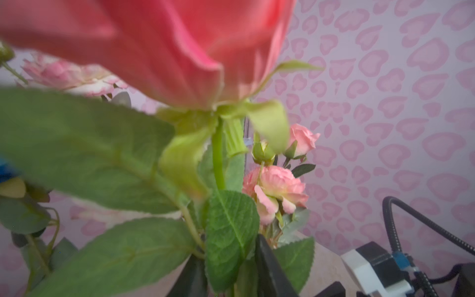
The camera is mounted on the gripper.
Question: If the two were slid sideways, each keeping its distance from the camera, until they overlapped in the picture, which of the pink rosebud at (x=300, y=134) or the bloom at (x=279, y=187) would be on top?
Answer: the bloom

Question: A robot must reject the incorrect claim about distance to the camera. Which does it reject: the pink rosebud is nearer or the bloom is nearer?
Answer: the pink rosebud is nearer

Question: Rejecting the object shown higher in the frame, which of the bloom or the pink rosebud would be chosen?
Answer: the bloom

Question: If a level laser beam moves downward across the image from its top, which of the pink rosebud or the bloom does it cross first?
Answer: the pink rosebud

